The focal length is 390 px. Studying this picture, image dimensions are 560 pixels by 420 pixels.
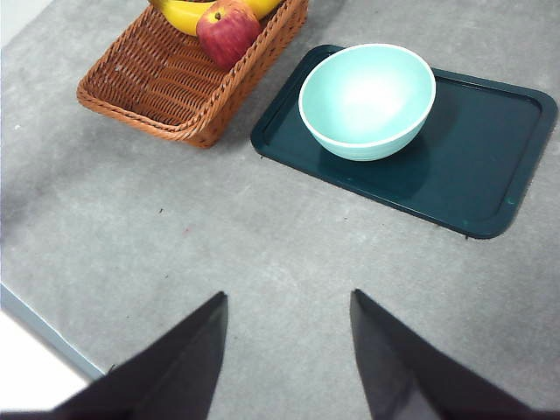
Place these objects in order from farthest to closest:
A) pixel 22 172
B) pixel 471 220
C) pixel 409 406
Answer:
1. pixel 22 172
2. pixel 471 220
3. pixel 409 406

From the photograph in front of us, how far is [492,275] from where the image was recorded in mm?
315

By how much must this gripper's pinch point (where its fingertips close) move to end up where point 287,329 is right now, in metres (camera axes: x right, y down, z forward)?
(-0.001, 0.072, 0.209)

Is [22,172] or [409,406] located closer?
[409,406]

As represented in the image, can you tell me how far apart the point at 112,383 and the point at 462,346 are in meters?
0.285

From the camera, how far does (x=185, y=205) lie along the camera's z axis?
41.9 centimetres

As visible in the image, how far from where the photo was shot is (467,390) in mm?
70

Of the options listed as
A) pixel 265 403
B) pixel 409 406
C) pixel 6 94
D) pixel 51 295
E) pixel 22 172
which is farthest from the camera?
pixel 6 94

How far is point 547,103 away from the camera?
1.196 ft

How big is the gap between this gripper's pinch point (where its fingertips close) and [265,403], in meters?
0.224

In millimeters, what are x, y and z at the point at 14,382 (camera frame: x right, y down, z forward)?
(-255, 163, 367)

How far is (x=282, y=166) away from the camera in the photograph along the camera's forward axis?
16.33 inches

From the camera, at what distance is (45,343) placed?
0.380m

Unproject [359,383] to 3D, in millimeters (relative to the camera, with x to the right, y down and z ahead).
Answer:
(55, 133, 301)

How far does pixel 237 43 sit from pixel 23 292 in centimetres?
35.0

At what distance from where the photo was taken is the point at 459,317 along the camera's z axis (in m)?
0.306

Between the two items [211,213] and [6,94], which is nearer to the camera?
[211,213]

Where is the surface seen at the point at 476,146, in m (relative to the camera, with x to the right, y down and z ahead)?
(0.175, -0.058, 0.367)

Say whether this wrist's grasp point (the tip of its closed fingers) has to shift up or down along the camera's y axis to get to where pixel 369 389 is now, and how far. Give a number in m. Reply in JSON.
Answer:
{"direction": "down", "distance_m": 0.017}

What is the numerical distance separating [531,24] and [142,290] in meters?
0.491

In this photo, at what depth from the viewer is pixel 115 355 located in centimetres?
35.7

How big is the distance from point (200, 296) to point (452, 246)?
22.7 centimetres

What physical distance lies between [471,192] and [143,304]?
0.316 metres

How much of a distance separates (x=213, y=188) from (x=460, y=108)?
26.3 centimetres

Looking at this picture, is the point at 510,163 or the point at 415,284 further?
the point at 510,163

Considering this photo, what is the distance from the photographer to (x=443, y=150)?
14.71 inches

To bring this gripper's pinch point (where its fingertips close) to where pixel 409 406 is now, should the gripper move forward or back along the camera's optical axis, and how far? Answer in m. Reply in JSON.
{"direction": "back", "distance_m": 0.046}
